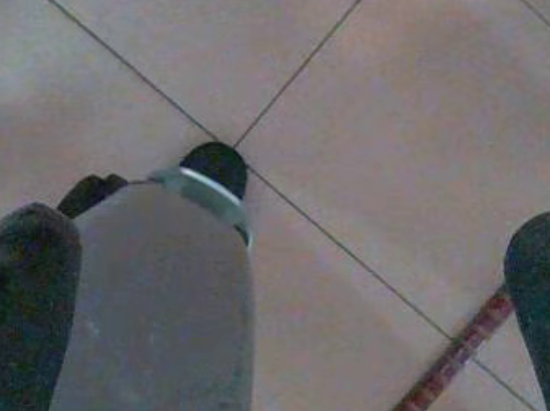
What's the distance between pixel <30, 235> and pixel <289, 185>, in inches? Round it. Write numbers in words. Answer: twenty-one inches
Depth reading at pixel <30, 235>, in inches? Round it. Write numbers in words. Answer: three inches
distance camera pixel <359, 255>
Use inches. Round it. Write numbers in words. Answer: twenty-five inches
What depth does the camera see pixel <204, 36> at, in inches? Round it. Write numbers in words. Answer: twenty-four inches
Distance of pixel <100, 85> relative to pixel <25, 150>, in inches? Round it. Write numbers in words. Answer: four inches
